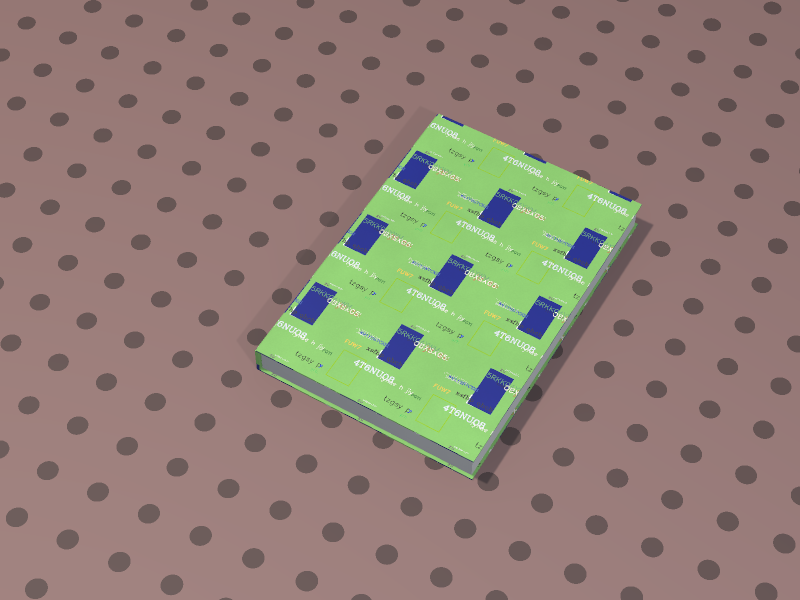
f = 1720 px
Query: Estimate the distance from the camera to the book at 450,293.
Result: 95 cm
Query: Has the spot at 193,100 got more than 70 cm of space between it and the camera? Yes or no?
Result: Yes
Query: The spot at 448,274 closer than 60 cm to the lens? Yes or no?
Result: No
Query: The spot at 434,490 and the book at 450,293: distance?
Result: 11 cm
